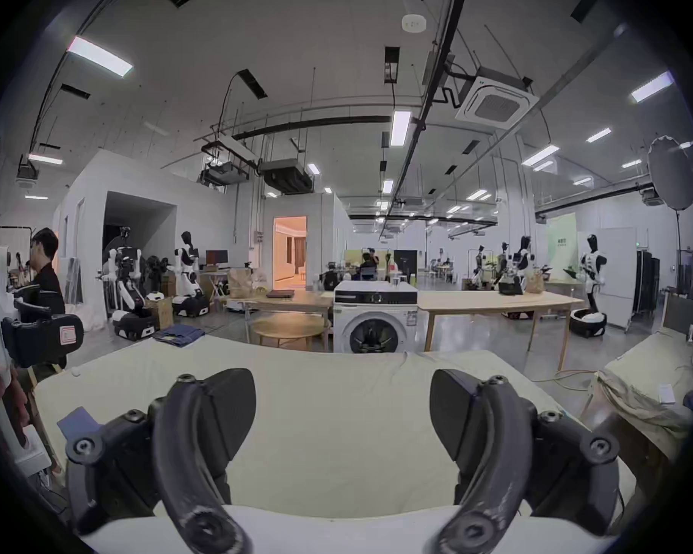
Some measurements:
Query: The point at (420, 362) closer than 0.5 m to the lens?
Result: no
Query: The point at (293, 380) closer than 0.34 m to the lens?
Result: no
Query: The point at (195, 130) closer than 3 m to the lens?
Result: no
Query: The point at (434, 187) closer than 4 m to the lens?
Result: no
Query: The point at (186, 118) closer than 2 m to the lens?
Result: no
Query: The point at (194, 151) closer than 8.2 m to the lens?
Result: yes
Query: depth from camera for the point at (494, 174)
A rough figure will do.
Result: 5.3 m
